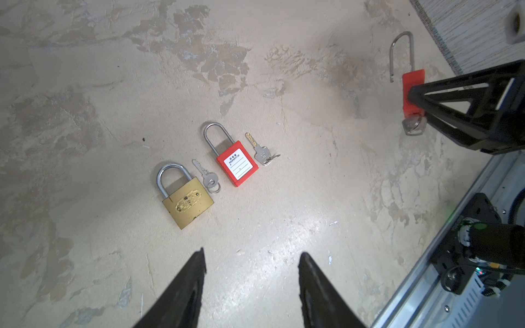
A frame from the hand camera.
**Question:** If the gripper was sweeping rightward in the camera view to line up with the brass padlock located at [187, 202] and stopped now, which describes its error, overshot or stopped short?
A. overshot B. stopped short
**Answer:** A.

**Question:** In an image editor, if I drag the brass padlock located at [187, 202] horizontally until it overlaps the gripper, which direction, left or right, do I drag?
A. left B. right
**Answer:** B.

